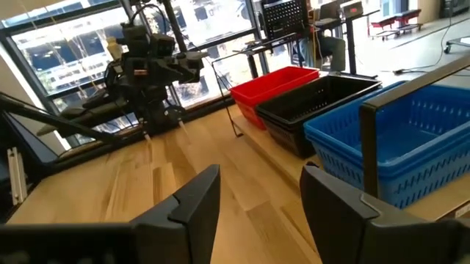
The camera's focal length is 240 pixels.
fingers to the red basket at x=263, y=83 forward along the gripper's axis: 44.3 centimeters
L/R of the black basket at x=320, y=99 w.r.t. gripper: right
tool tip to the black basket at x=320, y=99 along axis: 32.9 centimeters
the blue basket at x=423, y=121 L/R of the gripper: right
lateral correction for the red basket at x=263, y=83: right
